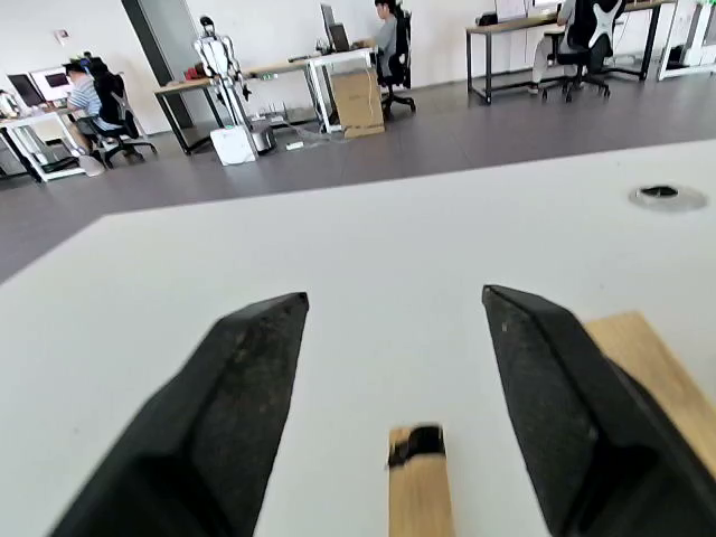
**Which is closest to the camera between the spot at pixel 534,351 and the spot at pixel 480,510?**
the spot at pixel 534,351

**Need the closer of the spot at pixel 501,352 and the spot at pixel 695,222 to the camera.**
the spot at pixel 501,352

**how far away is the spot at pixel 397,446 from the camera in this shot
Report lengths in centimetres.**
about 15.6 centimeters

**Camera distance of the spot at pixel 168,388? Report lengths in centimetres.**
about 5.7 centimeters

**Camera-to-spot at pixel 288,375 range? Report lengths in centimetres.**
about 8.6 centimeters

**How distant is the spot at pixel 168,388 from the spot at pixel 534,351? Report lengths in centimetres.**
about 6.8 centimeters

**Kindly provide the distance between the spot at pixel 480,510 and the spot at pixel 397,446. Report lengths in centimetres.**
about 4.1 centimeters

